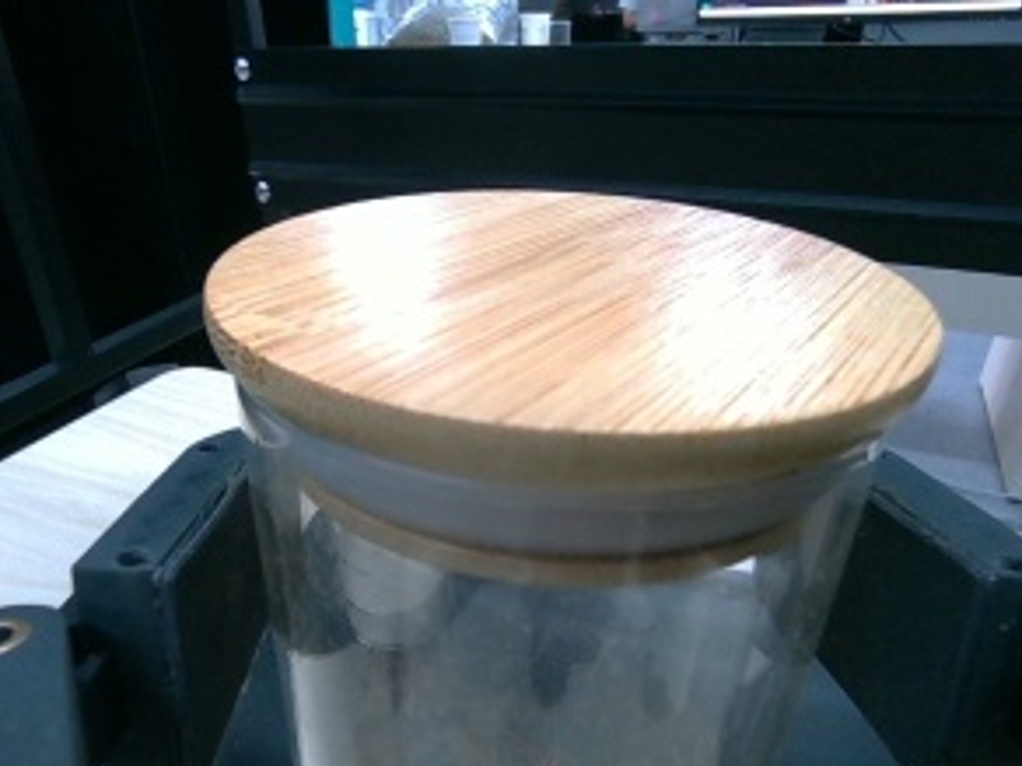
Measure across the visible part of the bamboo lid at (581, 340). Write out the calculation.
Physical size ≈ 5.8 cm
Opposite edges: (209, 324), (937, 356)
Size in pixels = sqrt((937 - 209)^2 + (356 - 324)^2) = 729 px
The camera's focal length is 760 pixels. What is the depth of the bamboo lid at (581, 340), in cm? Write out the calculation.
Distance from the camera = focal length * physical size / size in pixels = 760 * 5.8 / 729 = 6.0 cm
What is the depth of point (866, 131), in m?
0.235
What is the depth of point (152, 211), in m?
1.355
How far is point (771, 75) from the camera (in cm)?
23.9
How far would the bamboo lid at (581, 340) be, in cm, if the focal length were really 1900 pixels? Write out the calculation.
Distance from the camera = focal length * physical size / size in pixels = 1900 * 5.8 / 729 = 15.1 cm
